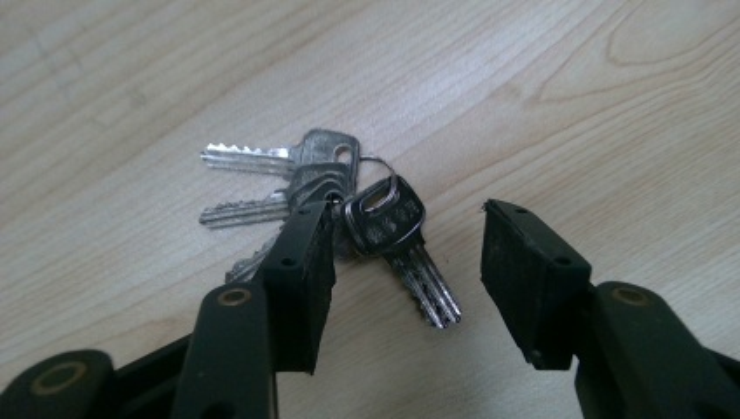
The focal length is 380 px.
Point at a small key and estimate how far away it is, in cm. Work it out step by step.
Position in the image: (327, 145)
Edges: (203, 150), (358, 154)
Apparent span = √((358 − 203)² + (154 − 150)²) = 155 px
Physical span ≈ 5.2 cm
Distance from the camera = focal length × physical span / apparent span = 380 × 5.2 / 155 = 12.7 cm
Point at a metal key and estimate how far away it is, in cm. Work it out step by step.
Position in the image: (384, 227)
Edges: (370, 188), (440, 326)
Apparent span = √((440 − 370)² + (326 − 188)²) = 155 px
Physical span ≈ 5.0 cm
Distance from the camera = focal length × physical span / apparent span = 380 × 5.0 / 155 = 12.3 cm
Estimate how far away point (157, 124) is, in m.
0.127
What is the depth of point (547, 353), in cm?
7.5
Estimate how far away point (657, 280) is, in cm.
12.4
